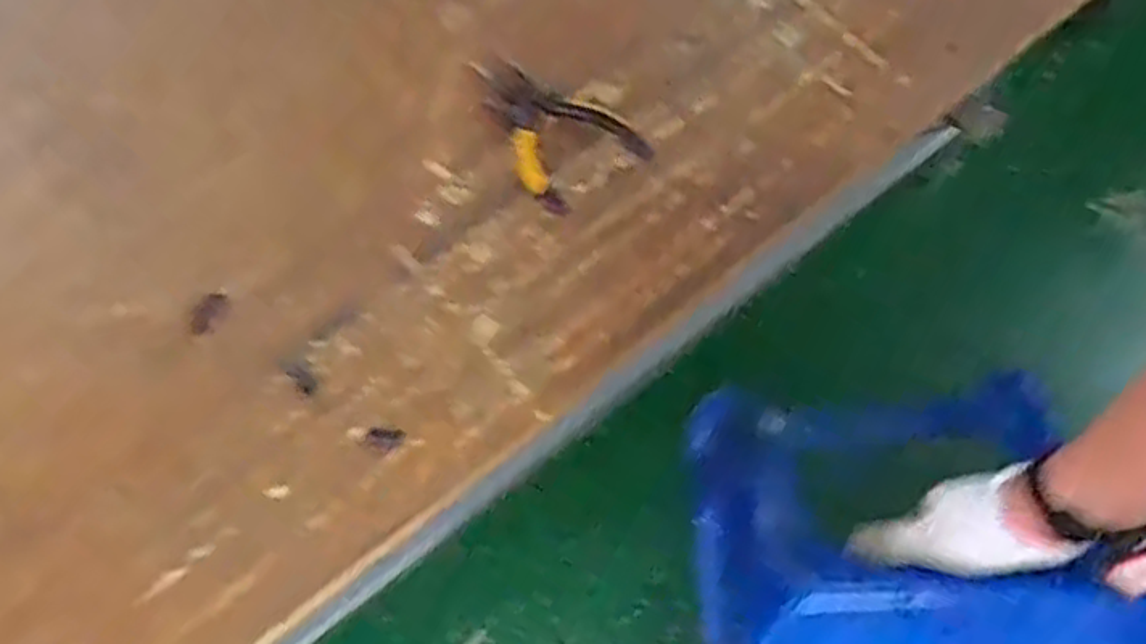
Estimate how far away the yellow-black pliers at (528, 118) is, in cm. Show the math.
Opposite edges: (471, 62), (566, 212)
Physical span across the view ≈ 13.7 cm
Apparent span = √((566 − 471)² + (212 − 62)²) = 178 px
Focal length ≈ 980 px
Distance = focal length × physical span ÷ apparent span = 980 × 13.7 ÷ 178 = 75.4 cm
